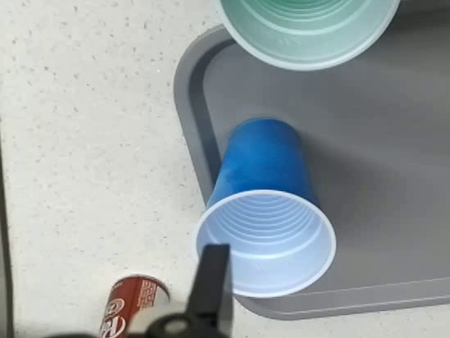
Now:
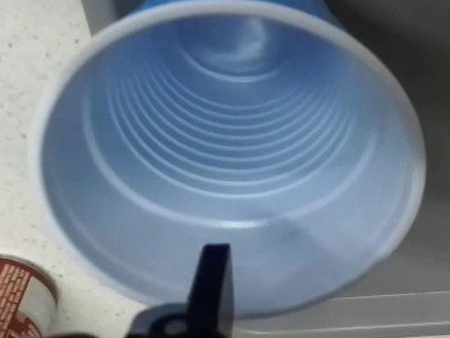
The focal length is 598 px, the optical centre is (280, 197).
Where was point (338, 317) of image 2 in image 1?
[333, 301]
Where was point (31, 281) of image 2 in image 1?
[157, 289]
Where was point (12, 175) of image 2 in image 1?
[148, 232]
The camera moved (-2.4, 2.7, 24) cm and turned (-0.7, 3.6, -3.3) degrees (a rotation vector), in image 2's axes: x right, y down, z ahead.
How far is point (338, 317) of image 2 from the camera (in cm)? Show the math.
In image 1: (333, 301)
Lens distortion: small
With the camera's turn undone = (333, 301) rotated by (0.7, -3.6, 3.3) degrees = (289, 295)
Shift in x = 289 − 338 = -49 px
Pixels from centre = 289 − 280 = 9 px
Depth = (focal length × move right − pixels from centre × move ahead) ÷ shift = (598 × (-2.4) − 9 × 24) ÷ (-49) = (-1435.2 − 216) ÷ (-49) = -1651.2 ÷ (-49) = 33.7 cm
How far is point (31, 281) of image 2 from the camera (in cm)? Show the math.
In image 1: (157, 289)
Lens distortion: small
With the camera's turn undone = (157, 289) rotated by (0.7, -3.6, 3.3) degrees = (113, 274)
Shift in x = 113 − 31 = 82 px
Pixels from centre = 113 − 280 = -167 px
Depth = (focal length × move right − pixels from centre × move ahead) ÷ shift = (598 × (-2.4) − (-167) × 24) ÷ 82 = (-1435.2 − (-4008)) ÷ 82 = 2572.8 ÷ 82 = 31.4 cm
